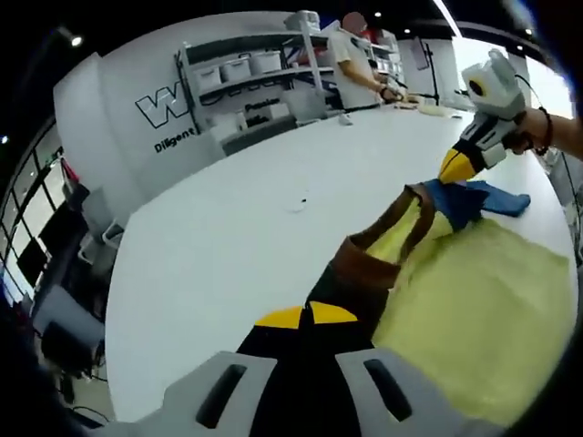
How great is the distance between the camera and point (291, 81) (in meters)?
2.390

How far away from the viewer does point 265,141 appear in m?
0.859

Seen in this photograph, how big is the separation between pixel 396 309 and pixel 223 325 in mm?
184

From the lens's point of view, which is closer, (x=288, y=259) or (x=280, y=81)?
(x=288, y=259)

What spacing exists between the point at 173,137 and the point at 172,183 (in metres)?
1.580

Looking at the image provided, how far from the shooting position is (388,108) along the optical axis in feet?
3.676

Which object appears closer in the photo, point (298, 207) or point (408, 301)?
point (408, 301)

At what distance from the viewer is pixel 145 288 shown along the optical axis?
0.254 m

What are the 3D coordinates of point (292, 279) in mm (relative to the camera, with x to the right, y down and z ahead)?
(-3, 72, 219)

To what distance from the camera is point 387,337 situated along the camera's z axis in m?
0.132

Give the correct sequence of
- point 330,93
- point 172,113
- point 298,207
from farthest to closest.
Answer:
point 330,93
point 172,113
point 298,207

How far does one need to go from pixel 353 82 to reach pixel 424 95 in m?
0.977

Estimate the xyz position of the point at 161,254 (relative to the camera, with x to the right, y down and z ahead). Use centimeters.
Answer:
(-27.7, 7.4, 32.4)

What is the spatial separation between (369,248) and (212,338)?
0.189 metres

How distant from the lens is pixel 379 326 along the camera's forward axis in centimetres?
14.3

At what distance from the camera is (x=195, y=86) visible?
1280 mm

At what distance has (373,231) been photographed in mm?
145

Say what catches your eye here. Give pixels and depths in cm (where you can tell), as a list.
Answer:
- white worktop (237, 228): 33.3 cm
- garment (383, 264): 11.5 cm
- white wall (118, 118)
- yellow template (475, 309)
